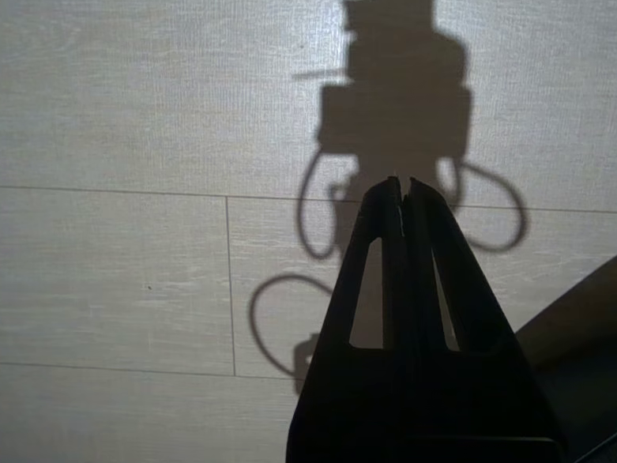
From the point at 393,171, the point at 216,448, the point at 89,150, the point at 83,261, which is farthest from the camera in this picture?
the point at 216,448

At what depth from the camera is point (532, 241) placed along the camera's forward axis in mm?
465

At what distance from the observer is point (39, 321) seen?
55.8cm

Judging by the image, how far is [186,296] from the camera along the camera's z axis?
1.724 feet

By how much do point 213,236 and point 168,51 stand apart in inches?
6.70

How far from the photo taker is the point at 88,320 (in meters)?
0.55

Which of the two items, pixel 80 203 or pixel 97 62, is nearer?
pixel 97 62

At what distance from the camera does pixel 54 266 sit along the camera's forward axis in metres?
0.53

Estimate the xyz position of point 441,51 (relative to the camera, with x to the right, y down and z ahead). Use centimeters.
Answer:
(11.2, -15.2, 42.0)

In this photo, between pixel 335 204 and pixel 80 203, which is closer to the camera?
pixel 335 204

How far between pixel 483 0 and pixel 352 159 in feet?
0.56

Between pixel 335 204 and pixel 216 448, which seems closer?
pixel 335 204

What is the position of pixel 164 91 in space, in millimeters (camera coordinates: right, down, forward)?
(-125, -123, 460)

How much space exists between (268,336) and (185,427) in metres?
0.15

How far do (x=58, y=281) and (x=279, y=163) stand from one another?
26.0 cm

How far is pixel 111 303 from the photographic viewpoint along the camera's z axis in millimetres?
539

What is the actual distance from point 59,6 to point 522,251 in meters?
0.46

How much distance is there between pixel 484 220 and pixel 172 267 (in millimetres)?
303

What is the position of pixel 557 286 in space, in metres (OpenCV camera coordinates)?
(0.241, 0.053, 0.476)

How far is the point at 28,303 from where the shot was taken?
1.813 ft

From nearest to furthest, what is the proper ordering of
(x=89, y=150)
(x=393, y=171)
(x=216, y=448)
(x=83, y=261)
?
1. (x=393, y=171)
2. (x=89, y=150)
3. (x=83, y=261)
4. (x=216, y=448)

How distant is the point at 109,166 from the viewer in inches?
19.28

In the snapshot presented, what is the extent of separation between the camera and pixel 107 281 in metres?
0.53
